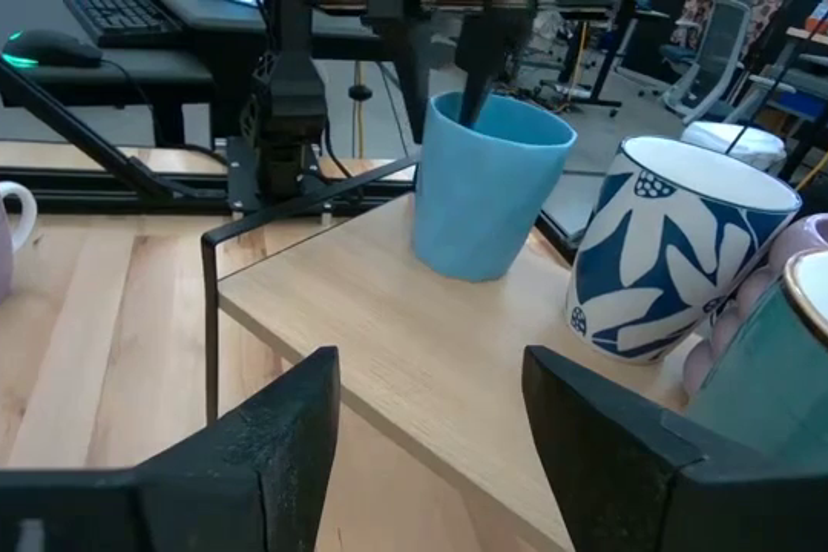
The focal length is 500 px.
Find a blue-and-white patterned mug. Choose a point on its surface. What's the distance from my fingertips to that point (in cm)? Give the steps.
Where the fingertips would meet: at (439, 364), depth: about 10.9 cm
Blue-and-white patterned mug: at (692, 213), depth: about 22.4 cm
Ahead = object depth - fingertip depth = 22.4 - 10.9 = 11.5 cm
Right of the fingertips: about 12.6 cm
Down from the fingertips: about -4.8 cm
Distance = sqrt(ahead^2 + right^2 + down^2) = sqrt(11.5^2 + 12.6^2 + (-4.8)^2) = 17.7 cm
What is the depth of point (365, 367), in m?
0.25
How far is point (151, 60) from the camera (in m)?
0.84
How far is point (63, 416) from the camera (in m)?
0.35
